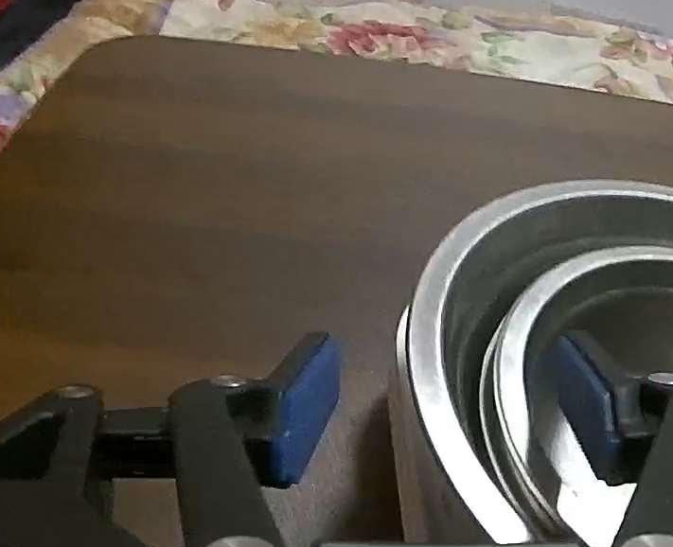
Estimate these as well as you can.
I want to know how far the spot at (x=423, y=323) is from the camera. The spot at (x=423, y=323) sits about 16.7 centimeters away.
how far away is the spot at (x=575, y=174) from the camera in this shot Around 38.5 centimeters.
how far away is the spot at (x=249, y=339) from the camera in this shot Somewhere near 26.4 centimeters.
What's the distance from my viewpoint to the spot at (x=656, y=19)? Close to 205.0 centimeters.
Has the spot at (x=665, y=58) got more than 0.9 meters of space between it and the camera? Yes
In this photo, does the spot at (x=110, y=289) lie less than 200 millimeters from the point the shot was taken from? No
